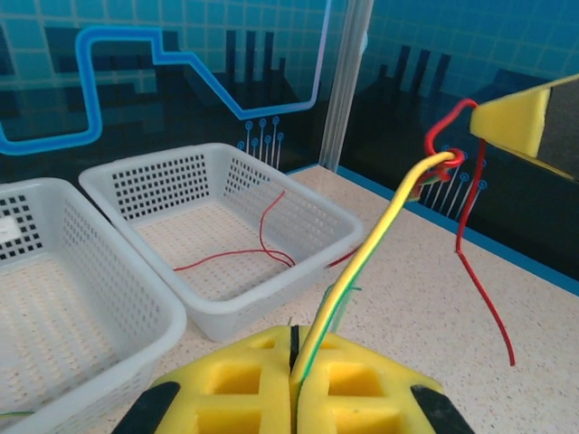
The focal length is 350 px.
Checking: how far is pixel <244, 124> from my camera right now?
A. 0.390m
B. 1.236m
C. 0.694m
C
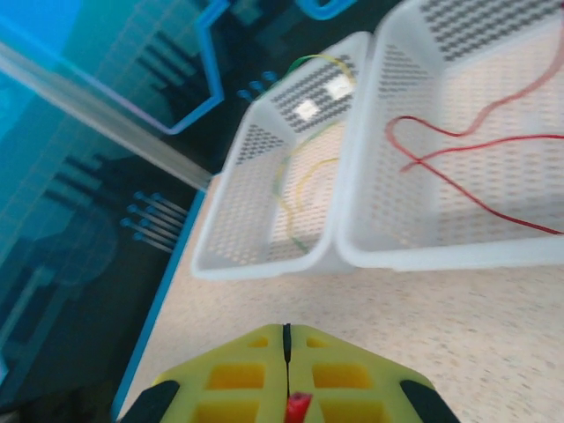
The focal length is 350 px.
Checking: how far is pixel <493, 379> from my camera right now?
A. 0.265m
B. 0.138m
A
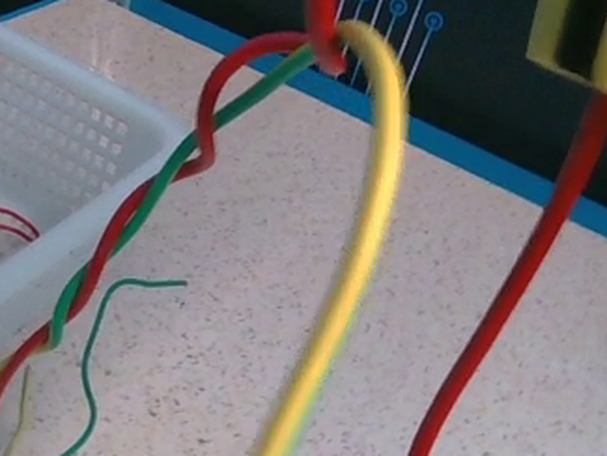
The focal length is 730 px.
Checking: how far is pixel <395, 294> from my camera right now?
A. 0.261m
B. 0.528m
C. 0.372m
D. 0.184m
B
